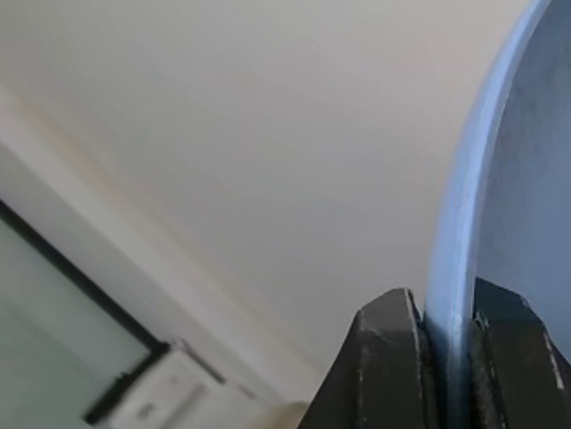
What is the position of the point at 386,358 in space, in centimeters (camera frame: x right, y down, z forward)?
(1.1, 1.5, 7.2)

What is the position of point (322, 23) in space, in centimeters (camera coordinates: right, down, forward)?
(4.8, -23.4, 85.8)

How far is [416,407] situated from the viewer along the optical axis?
0.215 feet

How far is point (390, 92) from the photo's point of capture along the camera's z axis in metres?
0.857

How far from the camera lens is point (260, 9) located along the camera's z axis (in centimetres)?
89.7

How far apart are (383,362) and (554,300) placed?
0.197 feet

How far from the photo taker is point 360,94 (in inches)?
34.80

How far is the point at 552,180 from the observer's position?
12.4 cm

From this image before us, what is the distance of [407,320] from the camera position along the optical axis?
0.078 meters

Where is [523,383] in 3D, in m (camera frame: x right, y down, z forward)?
(0.024, 0.017, 0.067)

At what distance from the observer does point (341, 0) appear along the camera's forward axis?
0.829 metres

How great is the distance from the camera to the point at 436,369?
0.248ft

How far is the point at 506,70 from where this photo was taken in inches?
3.62
